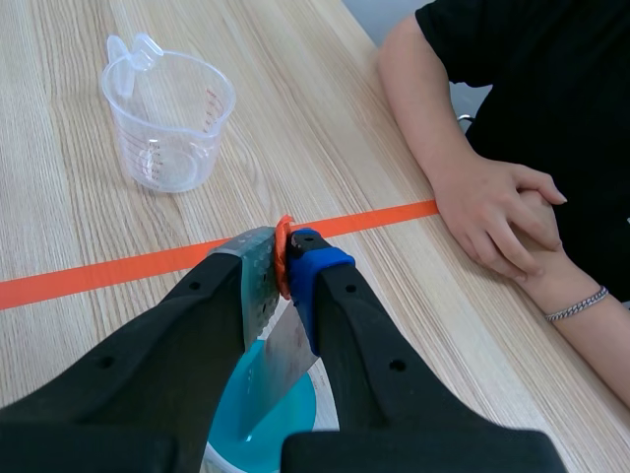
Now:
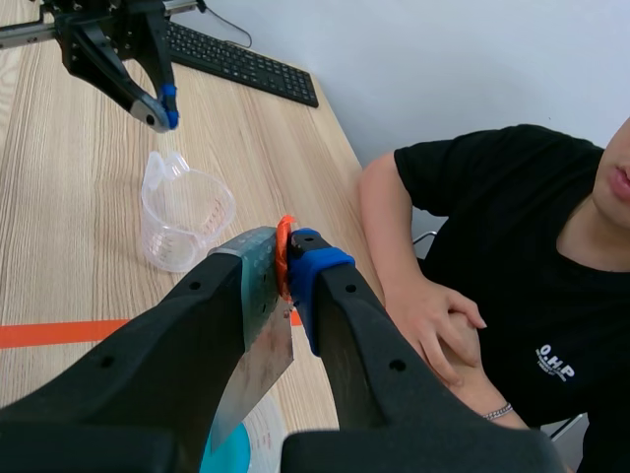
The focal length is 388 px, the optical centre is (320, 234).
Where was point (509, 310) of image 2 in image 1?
[587, 180]
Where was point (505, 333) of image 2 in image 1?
[583, 208]
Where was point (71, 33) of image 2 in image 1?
out of view
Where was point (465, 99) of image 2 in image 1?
out of view
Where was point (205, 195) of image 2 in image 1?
[192, 87]
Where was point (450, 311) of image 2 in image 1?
[519, 190]
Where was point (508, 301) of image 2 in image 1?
[584, 168]
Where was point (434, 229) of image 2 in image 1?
[466, 112]
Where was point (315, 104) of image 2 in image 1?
out of view
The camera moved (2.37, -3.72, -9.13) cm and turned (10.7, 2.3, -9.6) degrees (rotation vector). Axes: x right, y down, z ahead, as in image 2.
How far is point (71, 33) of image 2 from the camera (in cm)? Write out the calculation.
Match in image 1: out of view, so can't triangulate
Estimated depth ≈ 25.8 cm
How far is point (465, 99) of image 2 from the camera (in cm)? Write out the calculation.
Match in image 1: out of view, so can't triangulate
Estimated depth ≈ 84.8 cm
